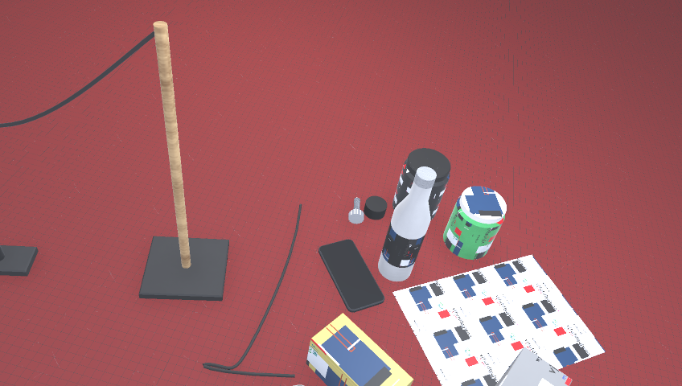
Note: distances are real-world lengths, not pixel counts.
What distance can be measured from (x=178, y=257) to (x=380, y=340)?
1.171 ft

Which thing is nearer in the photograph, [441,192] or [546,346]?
[546,346]

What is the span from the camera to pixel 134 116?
1155mm

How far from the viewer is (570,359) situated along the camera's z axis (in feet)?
2.89

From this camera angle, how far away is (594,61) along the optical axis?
1603 mm

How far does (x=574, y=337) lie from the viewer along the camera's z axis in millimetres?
913

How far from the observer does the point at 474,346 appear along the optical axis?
34.41 inches

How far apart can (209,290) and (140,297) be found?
10.6 centimetres

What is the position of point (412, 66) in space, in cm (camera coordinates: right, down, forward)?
(19.1, -33.6, 144.7)

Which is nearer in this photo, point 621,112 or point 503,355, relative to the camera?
point 503,355

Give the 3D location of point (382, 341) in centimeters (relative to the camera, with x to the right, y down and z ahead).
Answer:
(6.5, 23.4, 85.9)

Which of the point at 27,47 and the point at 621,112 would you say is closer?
the point at 27,47

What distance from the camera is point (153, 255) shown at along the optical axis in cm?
89.6

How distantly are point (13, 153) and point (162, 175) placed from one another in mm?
281

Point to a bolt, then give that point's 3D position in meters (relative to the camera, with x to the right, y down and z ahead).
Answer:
(356, 213), at (0.029, 0.038, 1.006)

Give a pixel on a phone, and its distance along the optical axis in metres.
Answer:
(351,275), 0.930 metres

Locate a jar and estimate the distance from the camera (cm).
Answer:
(474, 222), 93.3 cm

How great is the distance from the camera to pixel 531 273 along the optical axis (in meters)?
1.00

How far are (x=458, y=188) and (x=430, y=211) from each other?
14.3cm

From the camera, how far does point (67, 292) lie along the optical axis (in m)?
0.84
